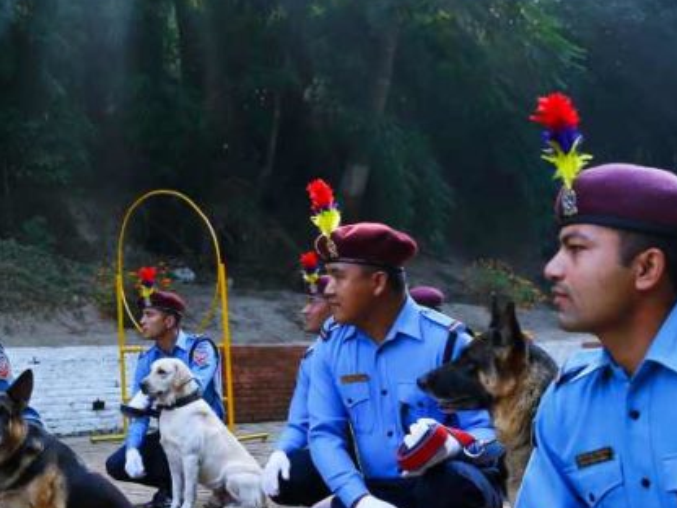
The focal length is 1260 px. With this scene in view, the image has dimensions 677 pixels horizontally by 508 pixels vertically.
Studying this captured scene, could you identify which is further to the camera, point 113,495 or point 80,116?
point 80,116

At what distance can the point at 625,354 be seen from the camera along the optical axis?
3.42m

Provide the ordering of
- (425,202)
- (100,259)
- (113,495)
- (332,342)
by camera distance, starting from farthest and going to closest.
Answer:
(425,202), (100,259), (113,495), (332,342)

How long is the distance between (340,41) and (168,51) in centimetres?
372

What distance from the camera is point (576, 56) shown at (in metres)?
31.4

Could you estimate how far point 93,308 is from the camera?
65.7 feet

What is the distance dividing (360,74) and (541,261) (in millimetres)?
9459

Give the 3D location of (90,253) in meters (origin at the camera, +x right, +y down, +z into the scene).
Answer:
(-4.77, -0.02, 24.10)

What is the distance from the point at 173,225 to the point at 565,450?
2364 centimetres

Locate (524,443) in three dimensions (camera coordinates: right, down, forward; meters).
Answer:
(1.08, 1.10, 7.41)

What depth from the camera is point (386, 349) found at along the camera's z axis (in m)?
6.05

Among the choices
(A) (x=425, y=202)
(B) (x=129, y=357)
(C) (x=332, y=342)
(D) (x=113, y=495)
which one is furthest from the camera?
(A) (x=425, y=202)

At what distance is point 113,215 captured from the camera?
2551 centimetres

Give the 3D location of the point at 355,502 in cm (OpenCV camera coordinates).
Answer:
(7, 108, 549)

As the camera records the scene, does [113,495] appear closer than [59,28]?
Yes

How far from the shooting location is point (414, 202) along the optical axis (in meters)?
29.4

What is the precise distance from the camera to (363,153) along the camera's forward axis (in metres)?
28.0

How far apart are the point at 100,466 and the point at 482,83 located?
718 inches

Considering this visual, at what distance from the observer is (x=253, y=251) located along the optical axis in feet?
88.5

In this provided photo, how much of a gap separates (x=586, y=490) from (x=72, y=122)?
870 inches

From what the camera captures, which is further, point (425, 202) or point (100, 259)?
point (425, 202)

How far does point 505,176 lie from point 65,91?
13.3 m

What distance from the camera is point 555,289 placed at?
11.5ft
